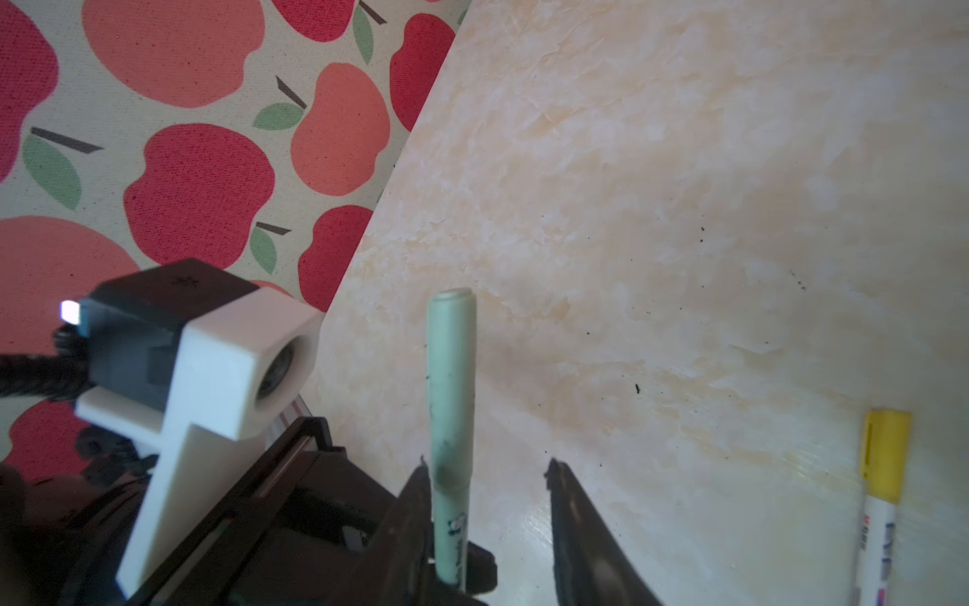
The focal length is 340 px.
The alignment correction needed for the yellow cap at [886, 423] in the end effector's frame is 20 cm to the right and 5 cm down.
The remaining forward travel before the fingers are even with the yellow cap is 6 cm.
